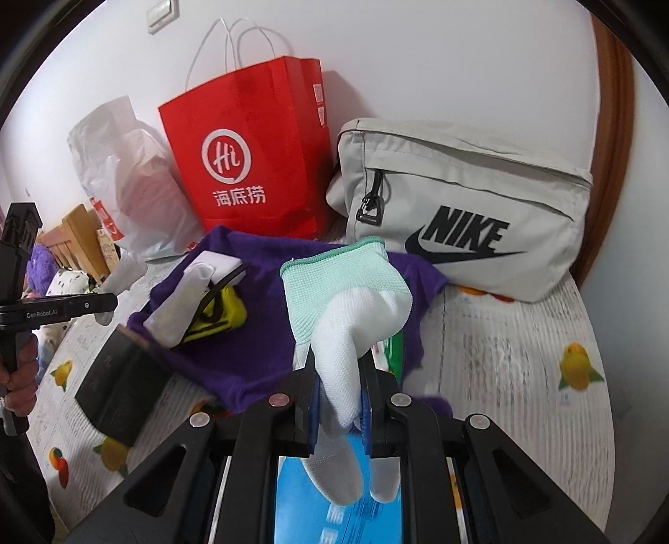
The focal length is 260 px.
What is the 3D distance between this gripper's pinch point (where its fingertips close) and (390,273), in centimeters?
5.3

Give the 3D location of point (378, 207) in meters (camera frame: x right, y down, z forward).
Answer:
(0.044, -0.087, 0.281)

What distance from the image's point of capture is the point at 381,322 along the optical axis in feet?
0.356

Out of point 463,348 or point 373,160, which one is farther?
point 373,160

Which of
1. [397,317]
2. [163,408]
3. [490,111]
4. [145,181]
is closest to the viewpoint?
[397,317]

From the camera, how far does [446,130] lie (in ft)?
0.796

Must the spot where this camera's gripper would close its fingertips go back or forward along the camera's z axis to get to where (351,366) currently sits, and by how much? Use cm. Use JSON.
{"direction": "back", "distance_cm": 4.3}

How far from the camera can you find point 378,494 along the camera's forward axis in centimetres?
8.5

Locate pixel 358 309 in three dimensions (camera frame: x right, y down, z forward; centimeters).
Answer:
(0.8, 1.0, 10.4)

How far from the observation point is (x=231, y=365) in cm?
24.6

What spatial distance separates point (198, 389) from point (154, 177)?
365mm

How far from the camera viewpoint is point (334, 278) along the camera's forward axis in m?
0.148

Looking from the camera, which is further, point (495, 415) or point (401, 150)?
point (401, 150)

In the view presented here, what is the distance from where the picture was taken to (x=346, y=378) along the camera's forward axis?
0.084 meters

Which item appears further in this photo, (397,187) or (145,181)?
(145,181)

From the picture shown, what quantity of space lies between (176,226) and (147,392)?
11.94 inches

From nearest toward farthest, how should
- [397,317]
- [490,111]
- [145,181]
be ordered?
[397,317]
[490,111]
[145,181]

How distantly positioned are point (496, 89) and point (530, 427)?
43.9 centimetres

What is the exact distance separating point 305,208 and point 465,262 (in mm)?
218

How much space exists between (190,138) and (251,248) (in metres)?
0.199

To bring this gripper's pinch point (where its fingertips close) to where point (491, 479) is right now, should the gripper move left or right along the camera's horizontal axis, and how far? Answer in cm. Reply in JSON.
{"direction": "right", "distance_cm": 3.6}

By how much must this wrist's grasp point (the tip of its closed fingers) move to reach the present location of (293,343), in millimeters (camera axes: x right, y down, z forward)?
(-49, 24, 130)

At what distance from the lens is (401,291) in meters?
0.129

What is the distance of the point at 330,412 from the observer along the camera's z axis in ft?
0.285

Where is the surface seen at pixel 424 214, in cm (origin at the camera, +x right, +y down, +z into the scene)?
(9.0, -7.5, 25.8)

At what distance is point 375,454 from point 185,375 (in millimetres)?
231

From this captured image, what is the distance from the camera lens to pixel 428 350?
0.797 ft
